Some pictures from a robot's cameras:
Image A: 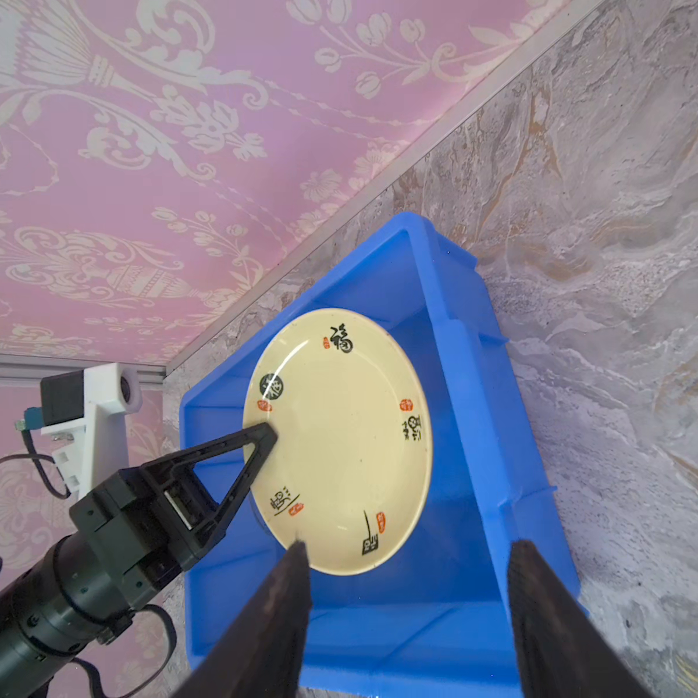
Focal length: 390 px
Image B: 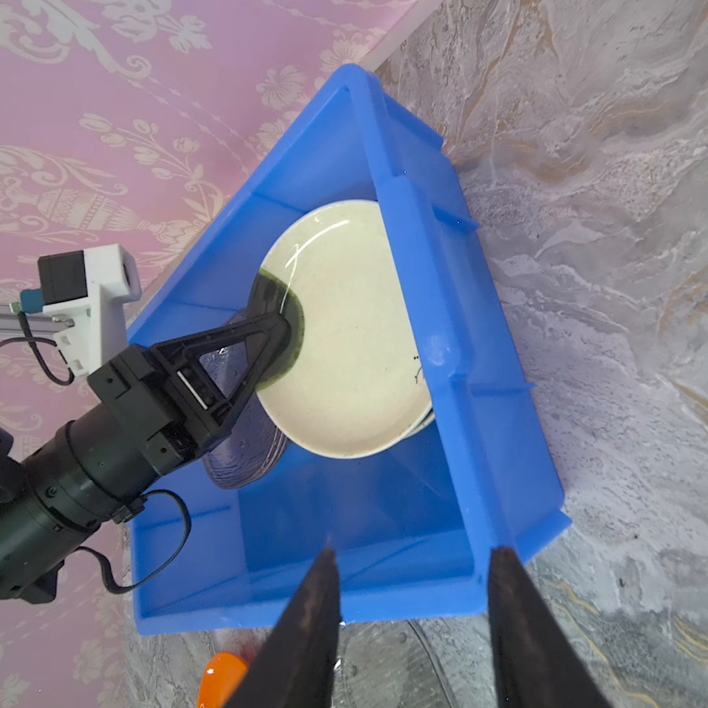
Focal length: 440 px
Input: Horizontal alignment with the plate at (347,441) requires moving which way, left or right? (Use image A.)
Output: left
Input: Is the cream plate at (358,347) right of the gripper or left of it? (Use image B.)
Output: left
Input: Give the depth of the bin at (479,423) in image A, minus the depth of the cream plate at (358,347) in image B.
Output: -10.8cm
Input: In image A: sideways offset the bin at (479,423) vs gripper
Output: right 3.8cm
